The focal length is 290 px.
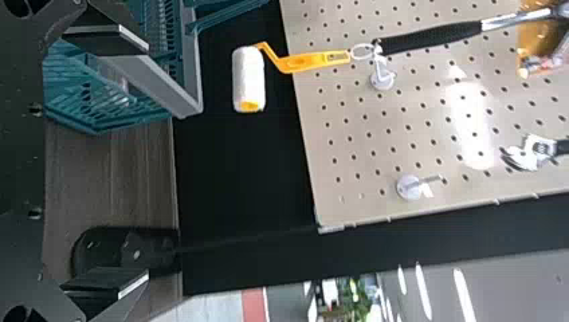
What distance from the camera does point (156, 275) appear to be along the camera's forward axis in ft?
1.509

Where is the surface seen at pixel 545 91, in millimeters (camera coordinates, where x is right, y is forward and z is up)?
(363, 410, 96)

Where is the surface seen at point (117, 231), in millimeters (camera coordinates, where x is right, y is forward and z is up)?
(-232, 392, -97)

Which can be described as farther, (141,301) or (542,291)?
(542,291)

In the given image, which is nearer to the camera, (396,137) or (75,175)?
(75,175)

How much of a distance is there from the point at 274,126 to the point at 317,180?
15.1cm

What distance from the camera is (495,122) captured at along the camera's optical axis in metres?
0.411

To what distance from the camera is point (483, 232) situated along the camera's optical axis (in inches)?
17.43

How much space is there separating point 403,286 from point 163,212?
3.596 meters

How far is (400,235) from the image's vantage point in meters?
0.467

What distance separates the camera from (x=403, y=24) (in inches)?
18.34

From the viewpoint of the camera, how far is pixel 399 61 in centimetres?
45.4

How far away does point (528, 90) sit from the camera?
1.357 feet

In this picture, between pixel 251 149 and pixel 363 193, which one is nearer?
pixel 363 193

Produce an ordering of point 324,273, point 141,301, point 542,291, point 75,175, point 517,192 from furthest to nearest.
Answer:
point 542,291
point 324,273
point 141,301
point 517,192
point 75,175

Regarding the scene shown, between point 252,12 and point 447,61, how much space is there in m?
0.373

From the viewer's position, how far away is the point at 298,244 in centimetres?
50.0

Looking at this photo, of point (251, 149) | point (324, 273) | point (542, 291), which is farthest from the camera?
point (542, 291)

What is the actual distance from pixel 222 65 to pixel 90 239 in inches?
15.03

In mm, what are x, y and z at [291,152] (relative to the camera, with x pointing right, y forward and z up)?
(5, 518, 13)

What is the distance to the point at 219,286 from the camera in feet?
1.703

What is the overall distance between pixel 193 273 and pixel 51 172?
0.991 feet

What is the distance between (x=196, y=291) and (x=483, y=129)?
1.773ft
